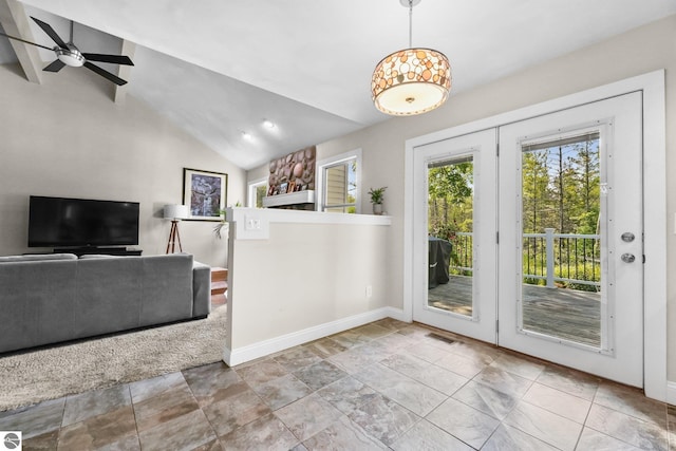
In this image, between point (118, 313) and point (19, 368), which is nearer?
point (19, 368)

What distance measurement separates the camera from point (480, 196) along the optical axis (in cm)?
260

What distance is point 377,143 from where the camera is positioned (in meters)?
3.47

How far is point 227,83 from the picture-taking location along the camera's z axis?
3820 mm

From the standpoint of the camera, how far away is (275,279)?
2336 millimetres

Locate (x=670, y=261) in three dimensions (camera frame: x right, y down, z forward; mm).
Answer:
(2025, 219, 1728)

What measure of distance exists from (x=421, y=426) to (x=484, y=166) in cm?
211

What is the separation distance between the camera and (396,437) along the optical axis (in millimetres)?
1390

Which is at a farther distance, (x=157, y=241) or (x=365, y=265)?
(x=157, y=241)

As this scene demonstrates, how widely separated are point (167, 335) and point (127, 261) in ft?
2.59

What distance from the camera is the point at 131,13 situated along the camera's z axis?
1.97 meters

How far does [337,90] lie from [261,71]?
0.75m

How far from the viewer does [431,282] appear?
296 centimetres

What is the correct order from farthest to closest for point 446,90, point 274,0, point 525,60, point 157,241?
point 157,241 > point 525,60 > point 274,0 > point 446,90

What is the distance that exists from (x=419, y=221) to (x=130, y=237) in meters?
5.02

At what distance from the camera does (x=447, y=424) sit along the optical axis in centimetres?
149

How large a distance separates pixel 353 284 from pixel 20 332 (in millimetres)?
2764

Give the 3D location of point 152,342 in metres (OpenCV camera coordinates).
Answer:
(-1.63, 1.03, 2.49)

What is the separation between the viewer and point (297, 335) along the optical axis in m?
2.48

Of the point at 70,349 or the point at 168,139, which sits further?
the point at 168,139

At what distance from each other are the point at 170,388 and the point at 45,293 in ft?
4.90

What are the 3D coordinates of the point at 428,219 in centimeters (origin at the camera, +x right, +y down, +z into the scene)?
(94, -7, 296)

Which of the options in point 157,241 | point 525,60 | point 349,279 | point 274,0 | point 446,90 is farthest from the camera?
point 157,241
